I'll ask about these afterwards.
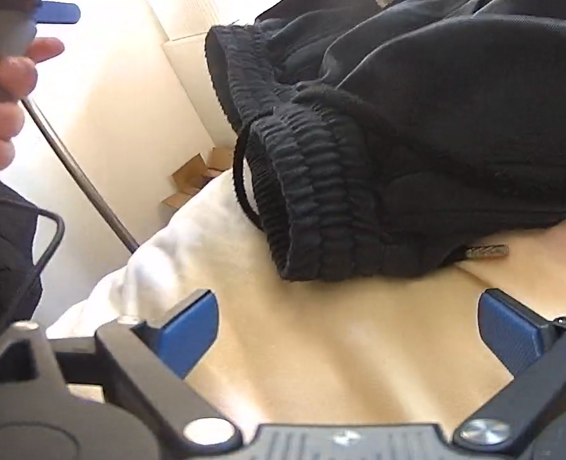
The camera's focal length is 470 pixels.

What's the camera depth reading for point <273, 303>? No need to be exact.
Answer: The camera is 0.26 m from point <273, 303>.
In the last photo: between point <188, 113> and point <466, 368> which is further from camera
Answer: Point <188, 113> sits farther back.
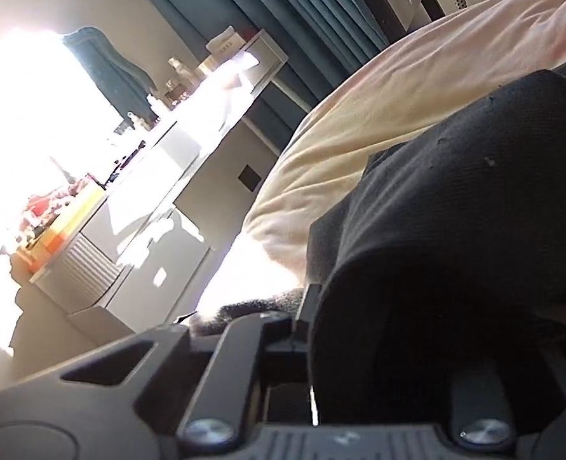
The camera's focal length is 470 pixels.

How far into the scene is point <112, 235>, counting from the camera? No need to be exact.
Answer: It's 1.15 m away.
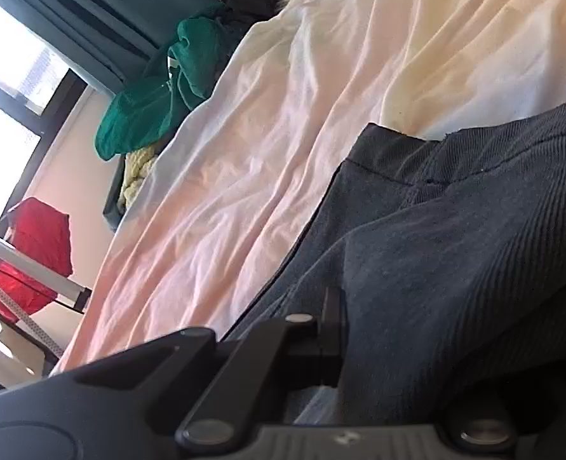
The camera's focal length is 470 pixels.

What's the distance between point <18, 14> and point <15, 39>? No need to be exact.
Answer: approx 0.26 m
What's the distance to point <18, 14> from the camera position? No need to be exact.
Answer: Roughly 1.29 m from the viewpoint.
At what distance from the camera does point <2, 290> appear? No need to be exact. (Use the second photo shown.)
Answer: It's about 1.28 m away.
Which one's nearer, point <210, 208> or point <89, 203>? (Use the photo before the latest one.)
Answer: Point <89, 203>, I think.
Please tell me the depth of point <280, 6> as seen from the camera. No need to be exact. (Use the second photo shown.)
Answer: Depth: 1.68 m.
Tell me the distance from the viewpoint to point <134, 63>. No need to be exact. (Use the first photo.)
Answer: 1.38 m.
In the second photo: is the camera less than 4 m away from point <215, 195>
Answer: Yes
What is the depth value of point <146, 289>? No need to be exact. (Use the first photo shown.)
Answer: About 0.32 m.
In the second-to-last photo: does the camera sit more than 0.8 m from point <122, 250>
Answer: Yes
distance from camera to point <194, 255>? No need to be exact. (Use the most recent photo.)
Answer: It's about 0.44 m away.
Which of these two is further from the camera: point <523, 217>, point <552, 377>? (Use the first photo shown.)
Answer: That would be point <523, 217>.
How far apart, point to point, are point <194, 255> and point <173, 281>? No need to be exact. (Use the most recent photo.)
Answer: I get 0.03 m.
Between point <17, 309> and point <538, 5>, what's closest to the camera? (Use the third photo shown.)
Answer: Point <538, 5>.
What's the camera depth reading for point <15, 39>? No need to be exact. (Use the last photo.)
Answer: 1.50 m.
